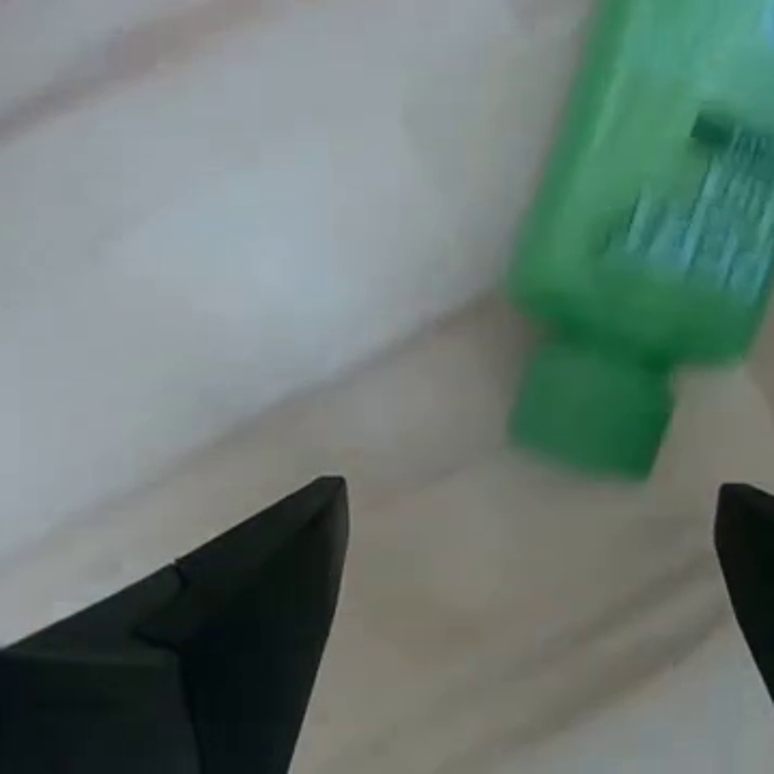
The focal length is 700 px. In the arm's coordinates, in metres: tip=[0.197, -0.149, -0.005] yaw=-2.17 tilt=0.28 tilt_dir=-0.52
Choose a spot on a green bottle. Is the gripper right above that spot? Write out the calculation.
Green bottle: at (708, 87)
Going straight down, the gripper lands at: (529, 492)
Error right in the picture ≈ 0.022 m
Error up in the picture ≈ 0.060 m
Picture right, in the arm's axes = (cos(yaw), sin(yaw)) = (cos(-2.17), sin(-2.17)) = (-0.564, -0.826)
Picture up, in the arm's axes = (-sin(yaw), cos(yaw)) = (0.826, -0.564)
Move = error right * picture right + error up * picture up = 0.022 * (-0.564, -0.826) + 0.060 * (0.826, -0.564) = (0.037, -0.052) m
Target = tip + move = (0.197, -0.149) + (0.037, -0.052) = (0.234, -0.201) m
Distance to move = sqrt(0.037^2 + (-0.052)^2) = 0.064 m
Lined up (within 0.02 m)? 0.064 >= 0.02, so no
